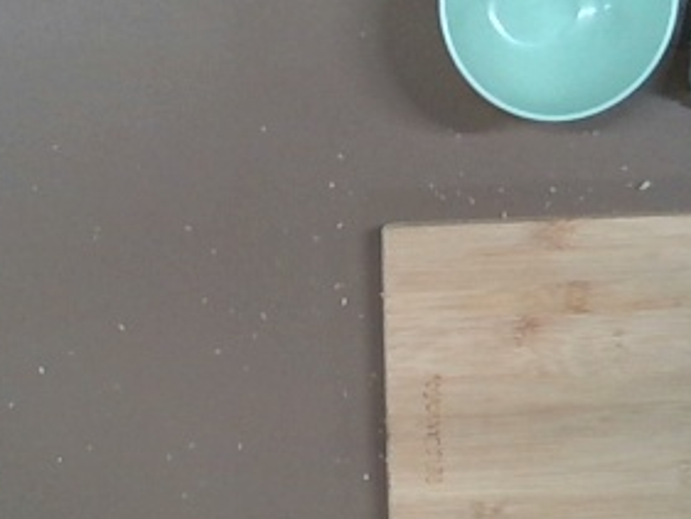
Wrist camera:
The distance between the lens and the spot at pixel <311, 367> is fifty-six centimetres.
A string stretched from the spot at pixel <677, 215> to the spot at pixel <576, 183> would measure six centimetres.
Along the camera's viewing axis, the spot at pixel <525, 79> is fifty-one centimetres out.
The spot at pixel <576, 183> is at a depth of fifty-five centimetres.
